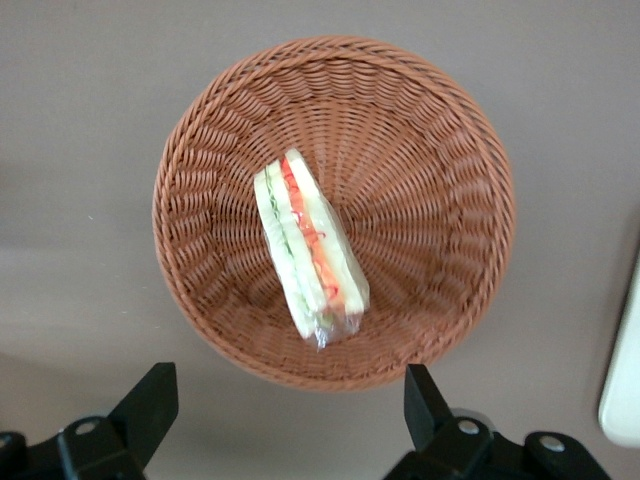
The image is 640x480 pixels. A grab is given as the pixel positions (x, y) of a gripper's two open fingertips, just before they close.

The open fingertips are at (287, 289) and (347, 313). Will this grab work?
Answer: No

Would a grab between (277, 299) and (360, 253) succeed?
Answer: Yes

